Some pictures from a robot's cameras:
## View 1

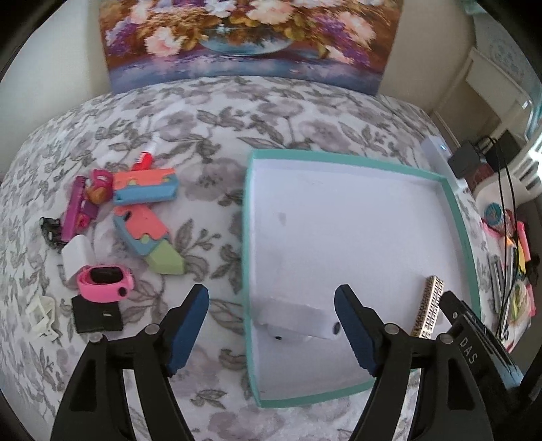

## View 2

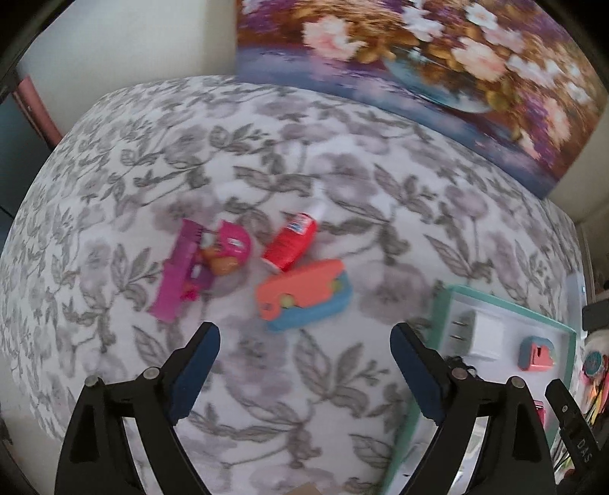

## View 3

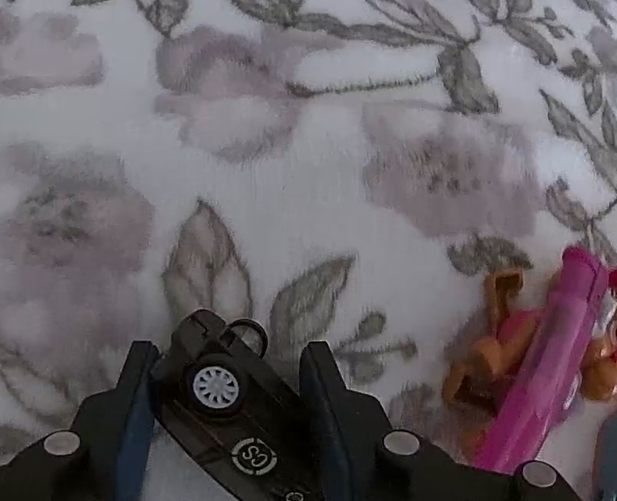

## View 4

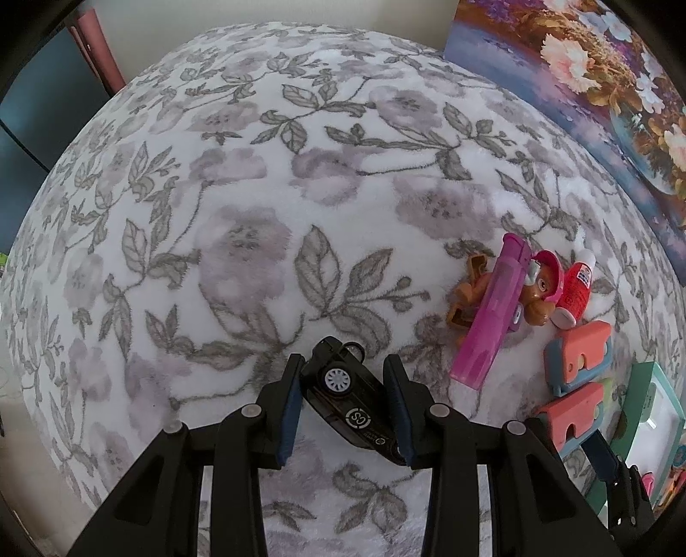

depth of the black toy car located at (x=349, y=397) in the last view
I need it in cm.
9.7
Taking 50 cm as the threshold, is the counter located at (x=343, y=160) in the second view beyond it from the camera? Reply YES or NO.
NO
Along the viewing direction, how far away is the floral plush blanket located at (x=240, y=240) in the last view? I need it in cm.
15.1
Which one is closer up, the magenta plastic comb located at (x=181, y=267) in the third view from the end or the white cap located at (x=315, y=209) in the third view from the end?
magenta plastic comb
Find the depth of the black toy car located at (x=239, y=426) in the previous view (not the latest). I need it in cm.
9.9
